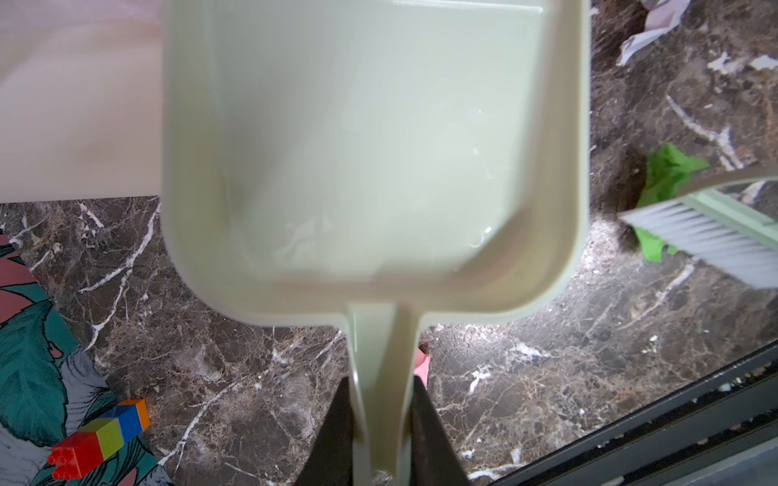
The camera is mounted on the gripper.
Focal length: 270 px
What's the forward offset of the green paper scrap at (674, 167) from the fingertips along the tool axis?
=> That'd be 11.8 cm.
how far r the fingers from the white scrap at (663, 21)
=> About 28.9 cm.
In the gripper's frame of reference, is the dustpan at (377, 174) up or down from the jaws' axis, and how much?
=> In gripper coordinates, the vertical correction needed to align with the dustpan at (377, 174) is 6.3 cm up.
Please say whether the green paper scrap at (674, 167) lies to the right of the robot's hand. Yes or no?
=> yes
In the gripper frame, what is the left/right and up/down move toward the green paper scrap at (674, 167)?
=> Move the gripper 19.9 cm to the right and 4.3 cm up.
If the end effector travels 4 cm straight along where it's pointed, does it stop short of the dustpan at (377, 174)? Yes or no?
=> no
